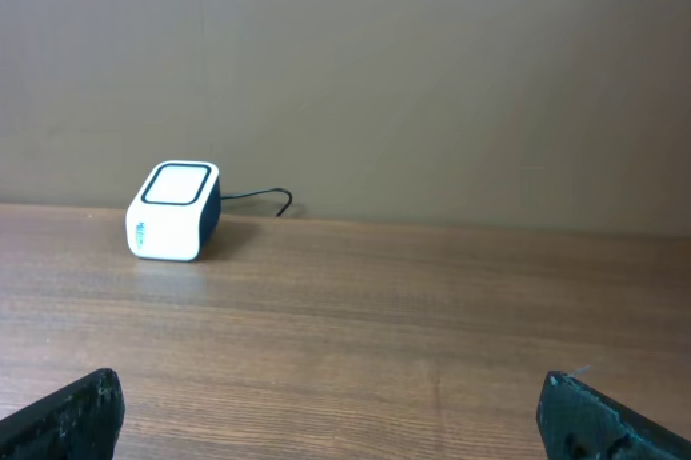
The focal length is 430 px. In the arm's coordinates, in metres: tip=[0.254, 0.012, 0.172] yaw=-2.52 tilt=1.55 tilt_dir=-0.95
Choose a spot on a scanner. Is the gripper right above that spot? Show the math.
Scanner: at (175, 211)
Where the gripper would land: below the picture
Error right in the picture ≈ -0.178 m
Error up in the picture ≈ 0.392 m
Picture right, in the arm's axes = (cos(yaw), sin(yaw)) = (cos(-2.52), sin(-2.52)) = (-0.813, -0.582)
Picture up, in the arm's axes = (-sin(yaw), cos(yaw)) = (0.582, -0.813)
Move = error right · picture right + error up · picture up = -0.178 · (-0.813, -0.582) + 0.392 · (0.582, -0.813) = (0.373, -0.215) m
Goal = tip + move = (0.254, 0.012) + (0.373, -0.215) = (0.627, -0.203) m
Distance to move = √(0.373² + (-0.215)²) = 0.431 m
Lined up (within 0.02 m)? 0.431 ≥ 0.02, so no
